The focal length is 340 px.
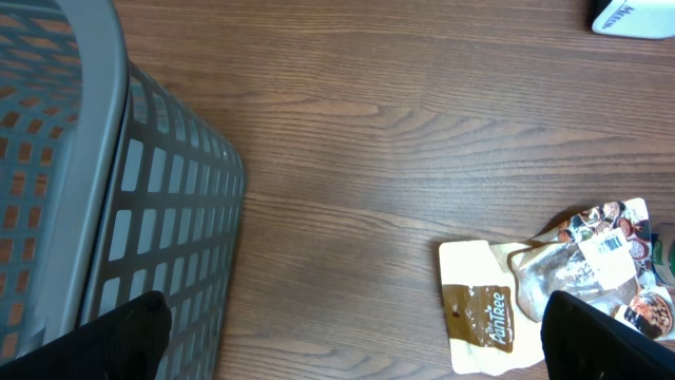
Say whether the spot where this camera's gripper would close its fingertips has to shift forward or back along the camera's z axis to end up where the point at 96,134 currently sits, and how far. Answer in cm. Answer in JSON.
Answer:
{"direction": "forward", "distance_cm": 3.9}

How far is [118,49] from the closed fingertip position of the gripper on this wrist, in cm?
13.4

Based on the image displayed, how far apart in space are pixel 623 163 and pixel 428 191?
212 mm

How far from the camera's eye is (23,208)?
37.5cm

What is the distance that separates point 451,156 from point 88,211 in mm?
346

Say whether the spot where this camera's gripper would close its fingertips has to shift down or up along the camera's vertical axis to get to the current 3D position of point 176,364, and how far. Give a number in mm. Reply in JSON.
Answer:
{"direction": "down", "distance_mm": 103}

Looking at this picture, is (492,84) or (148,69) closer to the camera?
(492,84)

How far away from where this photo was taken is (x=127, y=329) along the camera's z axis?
0.256 feet

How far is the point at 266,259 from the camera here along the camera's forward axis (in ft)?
1.342

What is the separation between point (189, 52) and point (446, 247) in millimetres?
389

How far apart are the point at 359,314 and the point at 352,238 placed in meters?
0.087

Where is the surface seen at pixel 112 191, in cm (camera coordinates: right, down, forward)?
(-10.0, 0.0, 15.0)

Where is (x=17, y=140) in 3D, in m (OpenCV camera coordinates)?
(-0.333, -0.052, 0.352)

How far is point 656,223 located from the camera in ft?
1.190

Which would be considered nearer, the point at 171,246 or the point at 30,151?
the point at 171,246

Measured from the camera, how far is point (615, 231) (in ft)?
1.075

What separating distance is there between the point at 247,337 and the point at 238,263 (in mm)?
88

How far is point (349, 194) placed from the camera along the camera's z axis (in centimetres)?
40.1

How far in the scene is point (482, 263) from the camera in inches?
13.29

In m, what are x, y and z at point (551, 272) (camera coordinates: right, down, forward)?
(0.218, 0.083, 0.348)

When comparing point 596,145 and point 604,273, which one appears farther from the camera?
point 596,145

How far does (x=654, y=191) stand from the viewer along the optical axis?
364 millimetres

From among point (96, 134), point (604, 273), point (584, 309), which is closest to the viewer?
point (584, 309)

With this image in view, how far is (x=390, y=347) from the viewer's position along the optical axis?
1.272 ft

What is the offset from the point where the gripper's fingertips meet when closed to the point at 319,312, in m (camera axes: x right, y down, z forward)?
(-0.022, 0.108, 0.304)

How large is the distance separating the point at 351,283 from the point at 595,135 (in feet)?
1.040

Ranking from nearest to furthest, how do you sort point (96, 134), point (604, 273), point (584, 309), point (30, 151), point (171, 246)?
point (584, 309) < point (96, 134) < point (171, 246) < point (604, 273) < point (30, 151)
